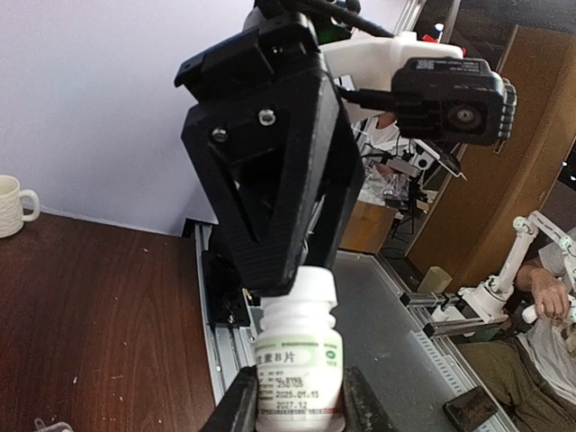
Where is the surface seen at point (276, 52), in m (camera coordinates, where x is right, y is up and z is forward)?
(-0.008, 0.069, 0.109)

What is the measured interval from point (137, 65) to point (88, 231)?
342mm

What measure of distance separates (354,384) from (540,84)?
2.963 meters

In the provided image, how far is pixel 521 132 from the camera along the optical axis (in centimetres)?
198.5

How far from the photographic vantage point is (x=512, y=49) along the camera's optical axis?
206.8 cm

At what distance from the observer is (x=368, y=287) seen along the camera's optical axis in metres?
0.742

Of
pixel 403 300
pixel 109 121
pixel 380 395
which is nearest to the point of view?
pixel 380 395

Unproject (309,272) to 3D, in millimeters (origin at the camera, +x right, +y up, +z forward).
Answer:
(4, -15, 98)

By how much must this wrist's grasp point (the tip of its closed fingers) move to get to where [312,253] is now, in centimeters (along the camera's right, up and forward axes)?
(0.5, 4.2, 2.8)

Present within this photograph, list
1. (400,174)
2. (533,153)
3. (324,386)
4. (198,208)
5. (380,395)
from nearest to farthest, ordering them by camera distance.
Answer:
(324,386)
(380,395)
(198,208)
(400,174)
(533,153)

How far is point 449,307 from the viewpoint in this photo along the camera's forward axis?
0.806 m

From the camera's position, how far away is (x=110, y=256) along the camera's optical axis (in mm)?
485

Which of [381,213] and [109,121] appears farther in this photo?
[381,213]

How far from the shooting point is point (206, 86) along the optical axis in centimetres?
12.1

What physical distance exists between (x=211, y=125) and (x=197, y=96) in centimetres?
2.3

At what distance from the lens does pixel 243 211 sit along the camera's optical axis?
0.109 meters

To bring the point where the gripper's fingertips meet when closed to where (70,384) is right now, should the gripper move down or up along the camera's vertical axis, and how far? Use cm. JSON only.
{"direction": "down", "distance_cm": 14.1}

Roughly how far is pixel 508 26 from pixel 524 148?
77.44 inches

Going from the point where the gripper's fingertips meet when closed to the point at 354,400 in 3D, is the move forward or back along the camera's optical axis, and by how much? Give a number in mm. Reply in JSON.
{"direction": "back", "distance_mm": 22}

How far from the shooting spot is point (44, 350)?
0.278 metres

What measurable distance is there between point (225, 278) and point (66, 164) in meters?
0.439

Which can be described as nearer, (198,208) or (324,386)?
(324,386)

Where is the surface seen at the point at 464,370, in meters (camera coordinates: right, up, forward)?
(0.385, -0.331, 0.566)

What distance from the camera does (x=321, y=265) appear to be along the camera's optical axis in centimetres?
11.8

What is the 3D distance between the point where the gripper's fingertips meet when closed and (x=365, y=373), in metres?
0.452

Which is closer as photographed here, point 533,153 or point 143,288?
point 143,288

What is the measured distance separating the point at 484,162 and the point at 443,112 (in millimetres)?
2816
